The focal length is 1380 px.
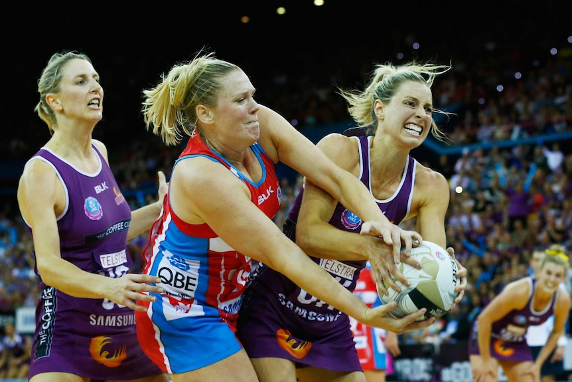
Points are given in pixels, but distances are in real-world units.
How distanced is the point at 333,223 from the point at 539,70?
920 inches

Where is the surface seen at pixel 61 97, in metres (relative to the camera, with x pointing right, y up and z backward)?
(-1.23, 0.51, -7.55)

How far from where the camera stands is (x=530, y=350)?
46.3 ft

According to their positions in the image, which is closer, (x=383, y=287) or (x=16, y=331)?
(x=383, y=287)

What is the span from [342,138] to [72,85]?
163 cm

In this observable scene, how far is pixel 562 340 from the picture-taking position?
576 inches

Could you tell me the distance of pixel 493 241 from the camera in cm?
2192

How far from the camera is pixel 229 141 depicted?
19.6ft

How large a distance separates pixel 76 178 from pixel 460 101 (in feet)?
76.2

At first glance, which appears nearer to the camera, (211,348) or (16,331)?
(211,348)

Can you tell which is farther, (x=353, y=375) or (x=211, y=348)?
(x=353, y=375)

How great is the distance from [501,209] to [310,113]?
44.2 feet

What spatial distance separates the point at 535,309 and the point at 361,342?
232 cm

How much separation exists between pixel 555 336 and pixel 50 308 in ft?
25.9

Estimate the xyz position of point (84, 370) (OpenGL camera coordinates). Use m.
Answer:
(-1.04, -0.92, -7.12)

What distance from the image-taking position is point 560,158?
2350cm

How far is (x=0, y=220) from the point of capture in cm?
3787

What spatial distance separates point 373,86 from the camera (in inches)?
291

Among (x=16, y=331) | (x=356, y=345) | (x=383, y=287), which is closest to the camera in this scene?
(x=383, y=287)

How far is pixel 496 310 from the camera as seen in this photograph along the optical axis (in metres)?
13.1

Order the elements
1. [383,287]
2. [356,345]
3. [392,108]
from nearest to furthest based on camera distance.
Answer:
[383,287] < [392,108] < [356,345]

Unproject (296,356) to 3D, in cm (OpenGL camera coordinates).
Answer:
(5, -80, -672)

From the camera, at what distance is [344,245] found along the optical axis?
5840 millimetres
